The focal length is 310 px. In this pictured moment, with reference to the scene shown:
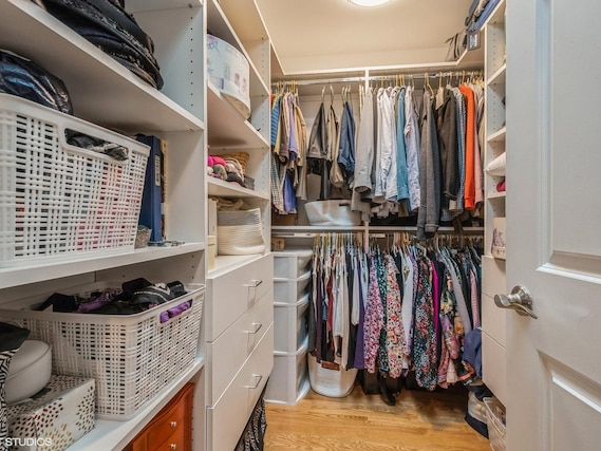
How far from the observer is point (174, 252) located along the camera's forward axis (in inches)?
28.7

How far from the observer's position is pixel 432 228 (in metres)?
1.72

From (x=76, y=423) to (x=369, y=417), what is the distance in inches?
63.9

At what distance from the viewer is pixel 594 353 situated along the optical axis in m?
0.52

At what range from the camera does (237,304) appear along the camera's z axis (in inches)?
40.3

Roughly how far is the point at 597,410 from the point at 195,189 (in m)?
0.96

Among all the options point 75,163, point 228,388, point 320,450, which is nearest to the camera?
point 75,163

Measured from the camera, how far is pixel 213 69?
3.18ft

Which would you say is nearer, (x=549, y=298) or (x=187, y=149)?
(x=549, y=298)

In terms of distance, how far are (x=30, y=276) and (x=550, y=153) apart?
920 millimetres

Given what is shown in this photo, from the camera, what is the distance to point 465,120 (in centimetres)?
171

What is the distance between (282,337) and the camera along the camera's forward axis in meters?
1.84

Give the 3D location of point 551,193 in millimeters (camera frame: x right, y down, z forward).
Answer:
(509, -64, 622)

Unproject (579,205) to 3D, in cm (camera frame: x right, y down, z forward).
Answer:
(51, -4, 56)

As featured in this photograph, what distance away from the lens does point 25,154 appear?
16.2 inches

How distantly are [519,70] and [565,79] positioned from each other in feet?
0.57

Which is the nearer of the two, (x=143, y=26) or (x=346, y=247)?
(x=143, y=26)

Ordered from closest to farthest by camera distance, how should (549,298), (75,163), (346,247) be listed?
(75,163) → (549,298) → (346,247)

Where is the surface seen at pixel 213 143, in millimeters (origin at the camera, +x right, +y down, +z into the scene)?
(-421, -401, 1507)

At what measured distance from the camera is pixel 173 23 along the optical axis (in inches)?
33.8

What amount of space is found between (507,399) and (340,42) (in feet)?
7.03

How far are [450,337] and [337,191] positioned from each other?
109 centimetres

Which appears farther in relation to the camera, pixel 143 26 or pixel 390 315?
pixel 390 315
